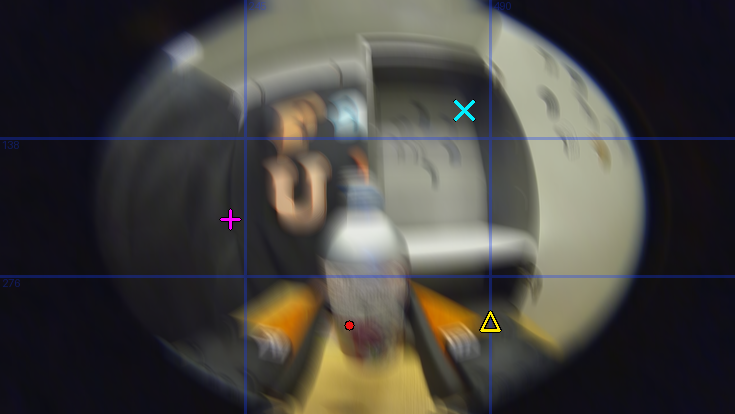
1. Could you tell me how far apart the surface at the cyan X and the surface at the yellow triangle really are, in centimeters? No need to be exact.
78
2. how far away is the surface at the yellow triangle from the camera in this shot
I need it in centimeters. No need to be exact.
26
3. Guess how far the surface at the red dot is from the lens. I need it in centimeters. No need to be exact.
10
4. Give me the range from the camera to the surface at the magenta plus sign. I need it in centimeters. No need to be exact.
75
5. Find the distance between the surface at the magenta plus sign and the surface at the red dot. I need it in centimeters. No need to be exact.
93
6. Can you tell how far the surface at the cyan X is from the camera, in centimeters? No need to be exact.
55
